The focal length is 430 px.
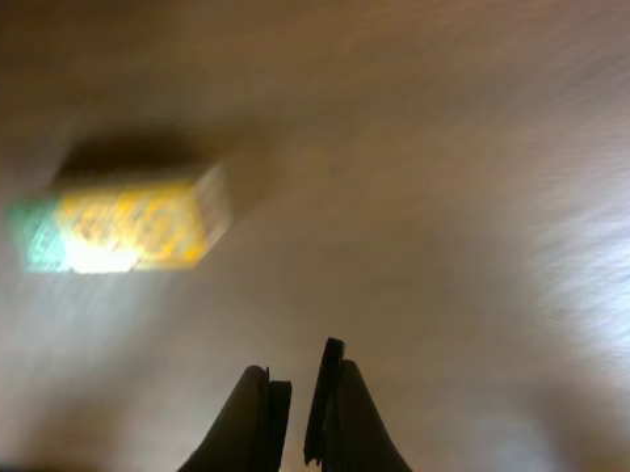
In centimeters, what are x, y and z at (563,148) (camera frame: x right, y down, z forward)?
(8.7, -3.1, 15.8)

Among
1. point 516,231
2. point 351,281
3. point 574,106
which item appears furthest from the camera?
point 351,281

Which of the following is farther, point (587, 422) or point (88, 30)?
point (587, 422)

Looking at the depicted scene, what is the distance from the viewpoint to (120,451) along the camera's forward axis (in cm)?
29.9

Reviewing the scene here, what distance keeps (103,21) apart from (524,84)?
6.34 inches

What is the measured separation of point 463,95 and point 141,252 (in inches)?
5.51

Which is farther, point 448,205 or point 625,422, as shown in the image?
point 625,422

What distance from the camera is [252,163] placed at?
180mm

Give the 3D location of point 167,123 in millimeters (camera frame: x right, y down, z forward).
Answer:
(-64, -49, 179)

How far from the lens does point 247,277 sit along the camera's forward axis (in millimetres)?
207

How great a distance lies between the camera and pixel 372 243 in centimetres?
18.7

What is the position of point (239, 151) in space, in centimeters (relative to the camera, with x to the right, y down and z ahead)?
(-3.2, -3.6, 17.9)

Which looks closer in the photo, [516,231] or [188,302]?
[516,231]

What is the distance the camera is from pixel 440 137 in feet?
0.535

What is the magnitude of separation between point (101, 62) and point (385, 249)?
145 mm

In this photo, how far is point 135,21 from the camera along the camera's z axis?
162 mm

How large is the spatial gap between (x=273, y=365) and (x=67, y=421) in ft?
0.609

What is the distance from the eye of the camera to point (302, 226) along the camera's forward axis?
189 mm

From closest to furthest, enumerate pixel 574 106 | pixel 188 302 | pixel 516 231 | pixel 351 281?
pixel 574 106
pixel 516 231
pixel 351 281
pixel 188 302

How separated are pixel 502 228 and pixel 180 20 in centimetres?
14.9

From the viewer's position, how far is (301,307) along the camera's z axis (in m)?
0.209

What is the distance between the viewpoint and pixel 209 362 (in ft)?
0.784

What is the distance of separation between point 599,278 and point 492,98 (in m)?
0.084
